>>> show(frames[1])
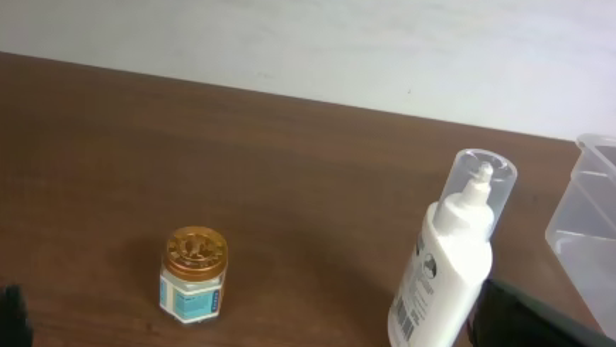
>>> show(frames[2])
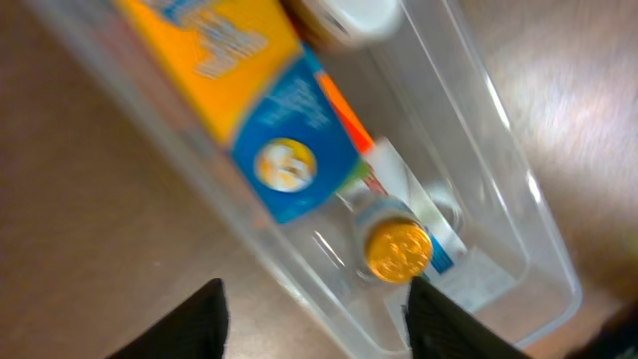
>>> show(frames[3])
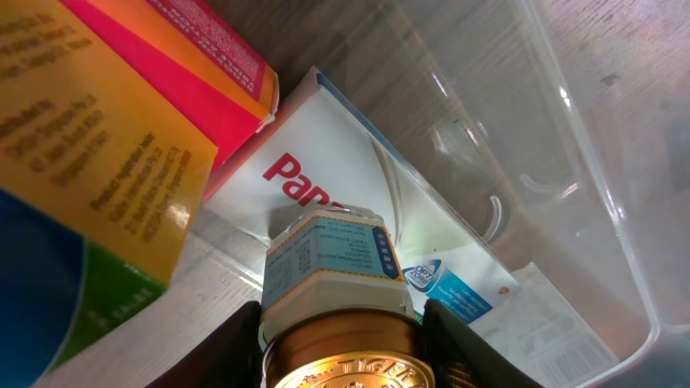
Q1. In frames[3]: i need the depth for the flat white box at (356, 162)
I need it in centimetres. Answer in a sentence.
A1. The depth of the flat white box at (356, 162) is 10.6 centimeters.

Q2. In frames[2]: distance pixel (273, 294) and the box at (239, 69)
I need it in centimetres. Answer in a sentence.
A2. Taking depth into account, pixel (273, 294) and the box at (239, 69) are 20.4 centimeters apart.

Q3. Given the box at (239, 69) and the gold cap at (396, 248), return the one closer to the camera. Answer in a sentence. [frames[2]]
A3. Looking at the box at (239, 69) and the gold cap at (396, 248), the camera sits closer to the box.

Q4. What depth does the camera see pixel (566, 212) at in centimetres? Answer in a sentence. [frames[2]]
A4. The distance from the camera to pixel (566, 212) is 29.0 centimeters.

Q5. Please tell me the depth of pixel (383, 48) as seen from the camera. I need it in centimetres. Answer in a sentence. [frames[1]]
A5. The range from the camera to pixel (383, 48) is 60.0 centimeters.

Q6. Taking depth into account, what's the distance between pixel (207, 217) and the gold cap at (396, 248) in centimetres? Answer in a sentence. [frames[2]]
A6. The real-world distance between pixel (207, 217) and the gold cap at (396, 248) is approximately 14.8 centimeters.

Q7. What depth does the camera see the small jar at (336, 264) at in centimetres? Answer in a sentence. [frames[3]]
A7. The small jar at (336, 264) sits 8.9 centimeters from the camera.

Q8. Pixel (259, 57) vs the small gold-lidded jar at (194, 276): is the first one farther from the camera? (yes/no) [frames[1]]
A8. Yes.

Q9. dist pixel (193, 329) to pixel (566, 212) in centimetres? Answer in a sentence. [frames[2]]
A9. A string stretched from pixel (193, 329) to pixel (566, 212) would measure 33.3 centimeters.

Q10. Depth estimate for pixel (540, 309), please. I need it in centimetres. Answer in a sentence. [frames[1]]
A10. Pixel (540, 309) has a depth from the camera of 8.4 centimeters.

